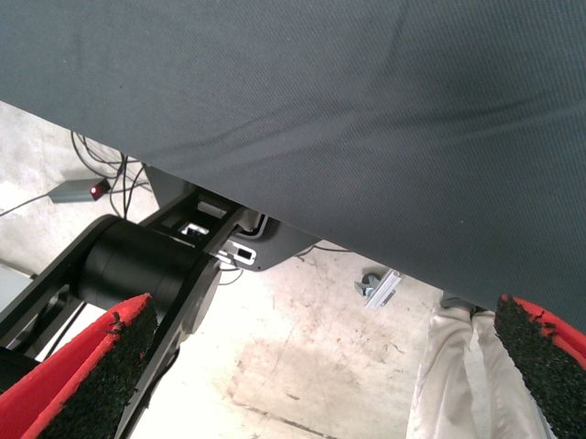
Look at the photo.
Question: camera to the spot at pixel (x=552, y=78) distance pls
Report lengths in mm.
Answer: about 115 millimeters

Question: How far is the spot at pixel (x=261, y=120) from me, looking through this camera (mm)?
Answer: about 146 millimeters

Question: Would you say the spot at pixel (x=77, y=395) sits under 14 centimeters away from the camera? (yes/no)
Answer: yes

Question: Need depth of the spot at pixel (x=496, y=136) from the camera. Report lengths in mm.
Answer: about 129 millimeters

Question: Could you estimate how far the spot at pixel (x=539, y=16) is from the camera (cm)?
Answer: about 10.7 centimeters

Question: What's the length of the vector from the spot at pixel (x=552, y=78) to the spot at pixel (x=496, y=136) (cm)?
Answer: about 2.4 centimeters

